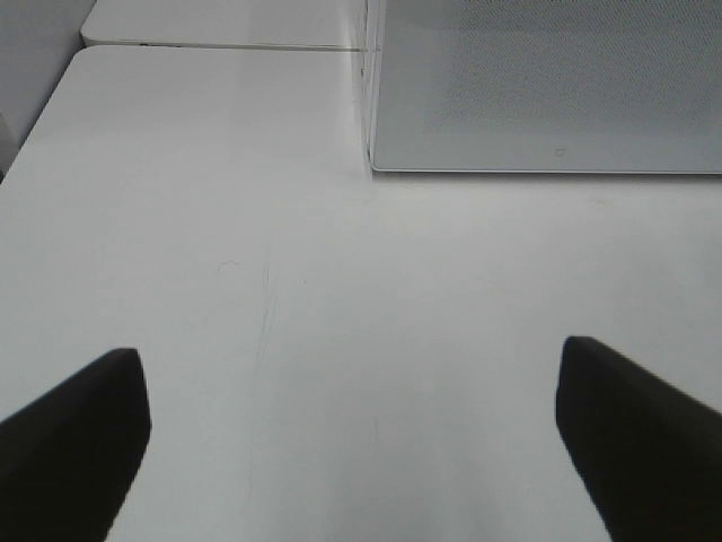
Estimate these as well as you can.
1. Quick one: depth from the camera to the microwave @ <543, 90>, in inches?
approximately 17.9 inches
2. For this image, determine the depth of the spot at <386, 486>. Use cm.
approximately 34.8 centimetres
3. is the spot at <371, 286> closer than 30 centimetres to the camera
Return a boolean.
false
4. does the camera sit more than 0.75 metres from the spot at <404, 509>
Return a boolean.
false
